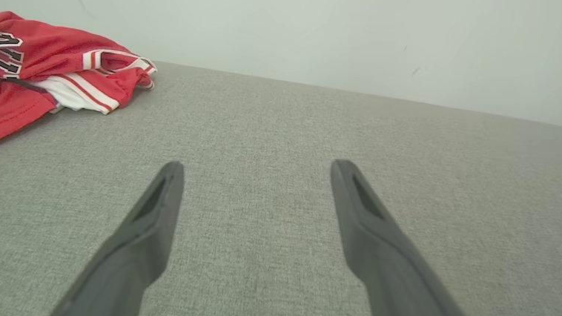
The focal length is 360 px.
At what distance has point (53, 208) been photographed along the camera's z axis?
220 mm

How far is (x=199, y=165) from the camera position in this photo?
0.28m

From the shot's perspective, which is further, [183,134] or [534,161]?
[534,161]

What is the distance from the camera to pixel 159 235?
0.272 feet

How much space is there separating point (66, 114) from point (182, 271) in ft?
0.67

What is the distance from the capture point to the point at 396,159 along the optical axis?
1.078 feet

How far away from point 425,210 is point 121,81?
0.29m

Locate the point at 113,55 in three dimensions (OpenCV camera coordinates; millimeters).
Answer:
(-171, -105, 353)

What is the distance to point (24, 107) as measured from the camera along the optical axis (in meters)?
0.28

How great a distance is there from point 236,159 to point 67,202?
126 millimetres

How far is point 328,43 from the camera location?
617 millimetres

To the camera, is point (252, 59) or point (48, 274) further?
point (252, 59)

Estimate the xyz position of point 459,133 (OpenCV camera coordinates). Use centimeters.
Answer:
(19.6, -2.6, 40.8)

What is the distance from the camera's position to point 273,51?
0.62 meters

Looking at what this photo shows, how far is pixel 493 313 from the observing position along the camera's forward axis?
21.7 centimetres

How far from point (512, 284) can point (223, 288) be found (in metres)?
0.18

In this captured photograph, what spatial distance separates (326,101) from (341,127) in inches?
2.60

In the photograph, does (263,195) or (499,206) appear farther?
(499,206)

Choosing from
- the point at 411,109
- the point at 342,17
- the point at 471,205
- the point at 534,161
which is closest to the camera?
the point at 471,205

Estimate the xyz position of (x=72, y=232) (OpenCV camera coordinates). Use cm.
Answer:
(-12.7, 4.6, 20.8)

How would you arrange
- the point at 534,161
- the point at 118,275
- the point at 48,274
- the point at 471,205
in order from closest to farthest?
the point at 118,275, the point at 48,274, the point at 471,205, the point at 534,161

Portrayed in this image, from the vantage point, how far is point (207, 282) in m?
0.20

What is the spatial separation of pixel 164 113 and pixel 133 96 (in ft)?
0.17
